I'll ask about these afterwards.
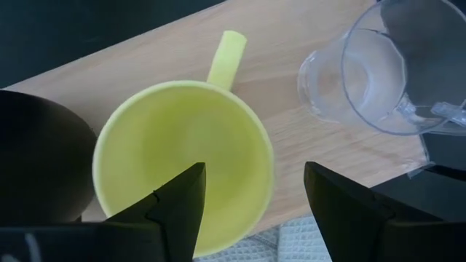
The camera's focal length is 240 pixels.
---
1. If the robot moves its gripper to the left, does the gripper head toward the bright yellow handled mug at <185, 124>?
yes
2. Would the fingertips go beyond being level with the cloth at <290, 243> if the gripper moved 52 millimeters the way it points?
no
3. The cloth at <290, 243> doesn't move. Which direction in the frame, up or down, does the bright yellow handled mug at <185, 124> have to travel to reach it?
down
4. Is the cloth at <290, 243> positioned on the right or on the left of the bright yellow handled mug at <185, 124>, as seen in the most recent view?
right
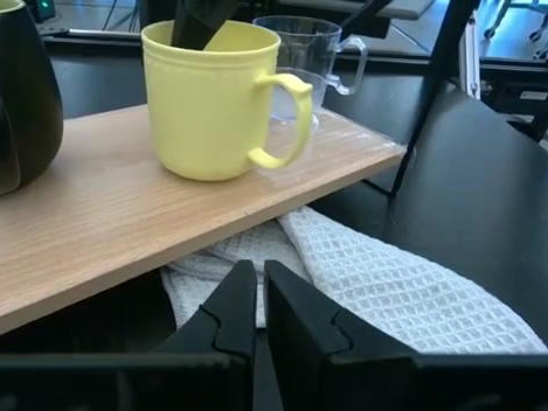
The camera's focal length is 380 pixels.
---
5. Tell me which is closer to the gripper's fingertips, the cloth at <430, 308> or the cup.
cloth
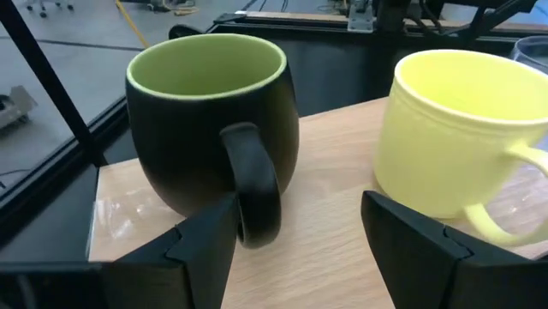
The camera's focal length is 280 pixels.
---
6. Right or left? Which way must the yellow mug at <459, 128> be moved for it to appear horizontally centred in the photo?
left
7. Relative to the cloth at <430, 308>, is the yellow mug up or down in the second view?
up
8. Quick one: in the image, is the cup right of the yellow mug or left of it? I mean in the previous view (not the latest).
right
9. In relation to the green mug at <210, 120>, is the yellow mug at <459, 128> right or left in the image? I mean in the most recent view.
right
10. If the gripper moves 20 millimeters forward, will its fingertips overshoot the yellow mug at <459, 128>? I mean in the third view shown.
no
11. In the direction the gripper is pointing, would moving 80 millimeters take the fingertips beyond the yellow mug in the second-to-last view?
no
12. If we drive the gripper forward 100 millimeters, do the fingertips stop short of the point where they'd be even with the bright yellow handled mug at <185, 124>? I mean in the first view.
no
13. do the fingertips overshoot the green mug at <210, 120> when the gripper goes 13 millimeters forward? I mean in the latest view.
no
